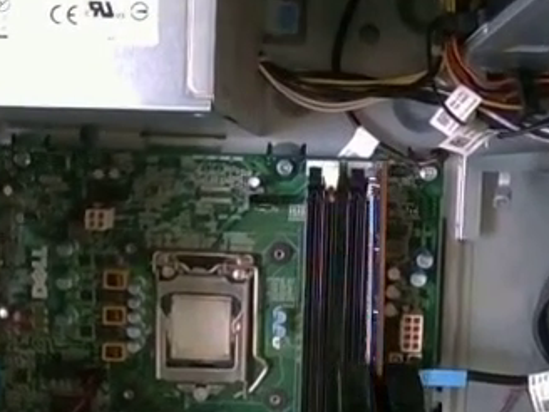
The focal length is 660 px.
### Range to the circuit board located at (124, 235)? Report lengths in centimeters. Tell me briefly.
Along the camera's viewing axis, the circuit board located at (124, 235) is 34.1 centimetres out.

### Range to point (258, 109)? Report lengths in centimeters. Tell me briefly.
Along the camera's viewing axis, point (258, 109) is 31.6 centimetres out.

### Range to point (15, 4)? Report lengths in centimeters. Tell me briefly.
Along the camera's viewing axis, point (15, 4) is 19.4 centimetres out.

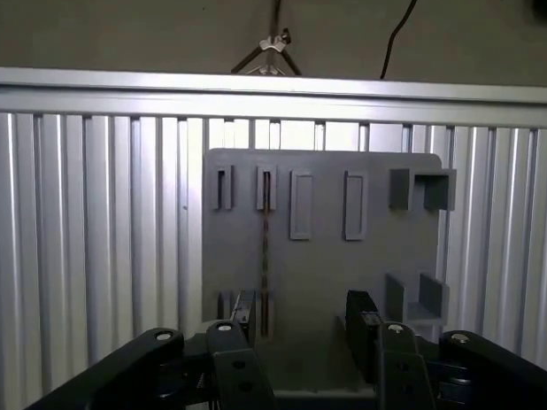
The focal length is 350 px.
### Range to point (442, 398)? Report lengths in centimeters. Tell me briefly.
Along the camera's viewing axis, point (442, 398) is 10.2 centimetres out.

### Range to the grey fixture plate located at (322, 257)? Report lengths in centimeters. Tell me briefly.
Along the camera's viewing axis, the grey fixture plate located at (322, 257) is 30.5 centimetres out.

### Range to point (461, 52)? Report lengths in centimeters. Tell me briefly.
Along the camera's viewing axis, point (461, 52) is 109.0 centimetres out.

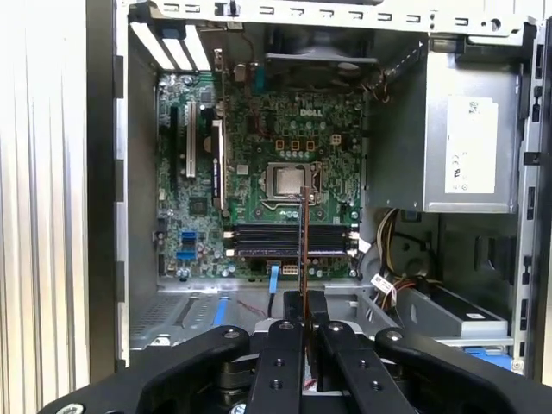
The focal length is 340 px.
### Range to point (18, 69)? Report lengths in centimeters. Tell me briefly.
Along the camera's viewing axis, point (18, 69) is 40.0 centimetres out.

### Range to the processor socket located at (286, 180)? Report lengths in centimeters. Tell me briefly.
Along the camera's viewing axis, the processor socket located at (286, 180) is 40.9 centimetres out.

### Range to point (2, 99)? Report lengths in centimeters. Tell me briefly.
Along the camera's viewing axis, point (2, 99) is 40.1 centimetres out.

